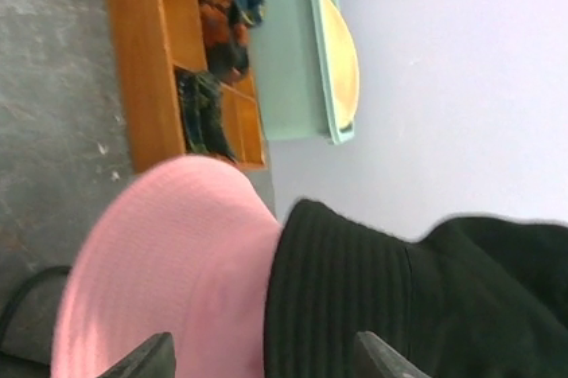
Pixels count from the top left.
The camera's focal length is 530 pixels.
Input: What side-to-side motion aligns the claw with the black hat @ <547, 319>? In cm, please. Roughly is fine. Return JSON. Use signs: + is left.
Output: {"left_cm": -12}
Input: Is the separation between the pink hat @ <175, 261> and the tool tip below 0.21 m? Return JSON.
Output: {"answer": true}
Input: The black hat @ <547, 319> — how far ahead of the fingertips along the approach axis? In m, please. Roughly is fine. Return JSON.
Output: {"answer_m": 0.04}
